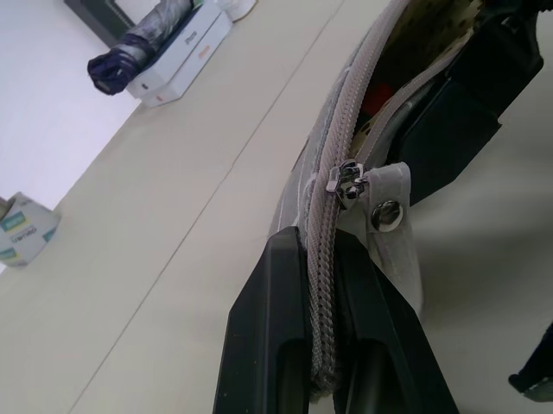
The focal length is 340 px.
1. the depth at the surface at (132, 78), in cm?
The distance from the camera to the surface at (132, 78) is 50.6cm.
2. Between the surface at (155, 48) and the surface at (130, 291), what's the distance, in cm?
In the real scene, the surface at (155, 48) and the surface at (130, 291) are separated by 39.9cm, point to point.
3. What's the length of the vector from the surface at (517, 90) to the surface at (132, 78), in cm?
The surface at (517, 90) and the surface at (132, 78) sit about 52.0cm from each other.
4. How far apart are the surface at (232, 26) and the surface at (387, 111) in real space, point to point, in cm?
The 3D distance between the surface at (232, 26) and the surface at (387, 111) comes to 57.5cm.
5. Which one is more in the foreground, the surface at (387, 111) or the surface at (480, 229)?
Measured from the camera, the closer of the surface at (387, 111) and the surface at (480, 229) is the surface at (387, 111).
